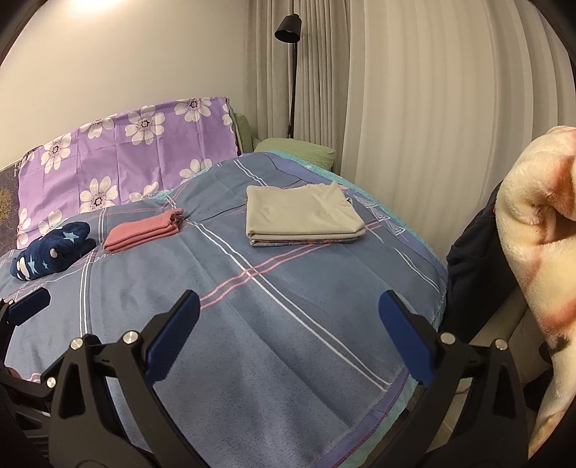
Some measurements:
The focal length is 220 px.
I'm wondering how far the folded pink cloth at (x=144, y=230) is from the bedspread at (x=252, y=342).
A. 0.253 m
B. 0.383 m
B.
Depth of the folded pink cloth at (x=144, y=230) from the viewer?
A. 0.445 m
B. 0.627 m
A.
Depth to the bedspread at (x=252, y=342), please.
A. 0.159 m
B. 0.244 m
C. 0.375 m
B.
